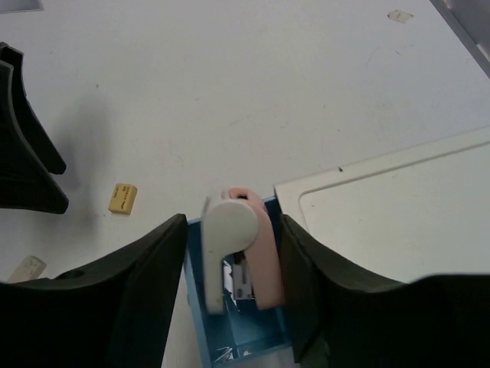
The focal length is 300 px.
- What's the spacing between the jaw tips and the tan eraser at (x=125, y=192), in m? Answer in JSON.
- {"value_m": 0.229}
